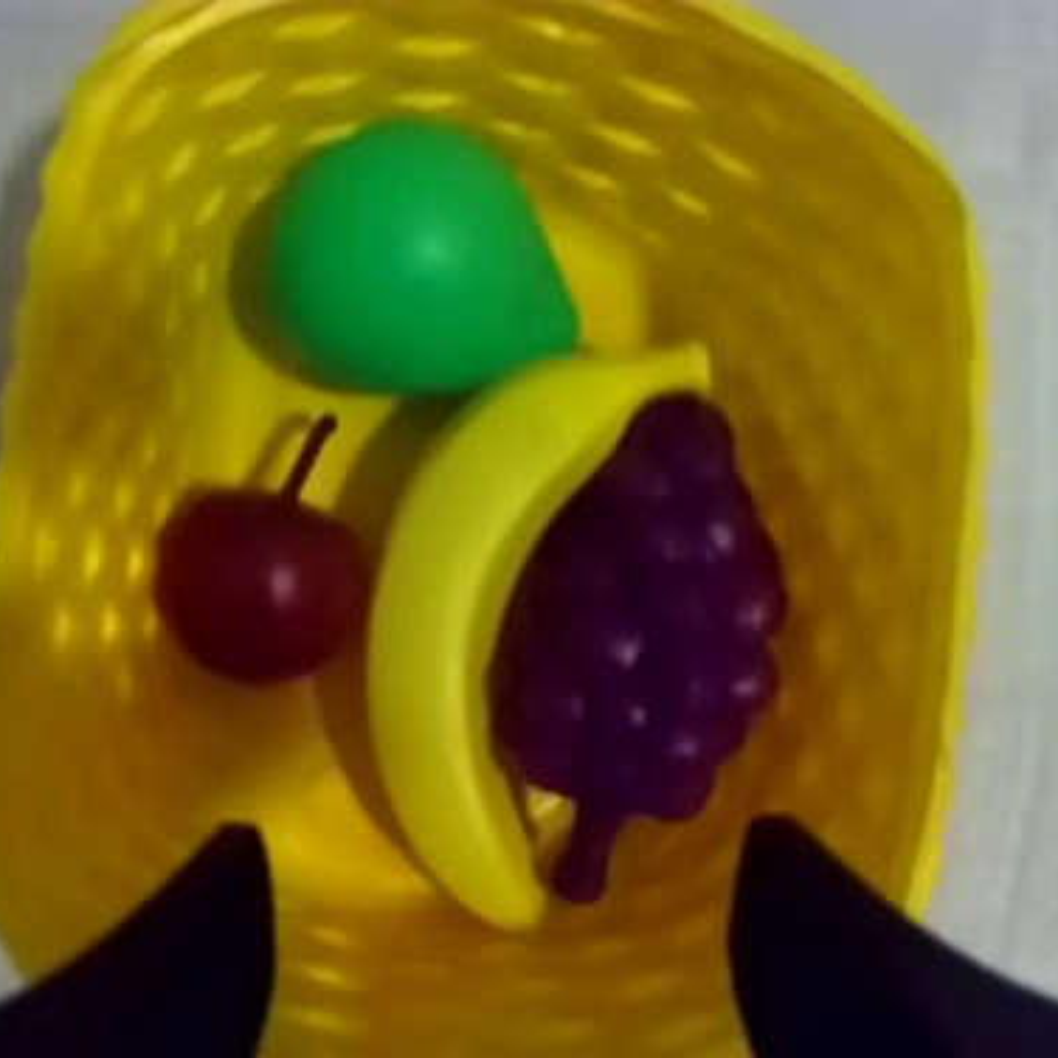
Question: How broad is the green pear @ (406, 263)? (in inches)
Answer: 2.8

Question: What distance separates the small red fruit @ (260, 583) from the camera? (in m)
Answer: 0.254

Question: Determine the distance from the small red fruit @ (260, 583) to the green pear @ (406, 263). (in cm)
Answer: 8.3

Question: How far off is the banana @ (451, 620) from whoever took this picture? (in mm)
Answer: 257

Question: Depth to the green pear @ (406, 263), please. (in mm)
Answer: 250

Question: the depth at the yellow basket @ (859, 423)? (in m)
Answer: 0.242

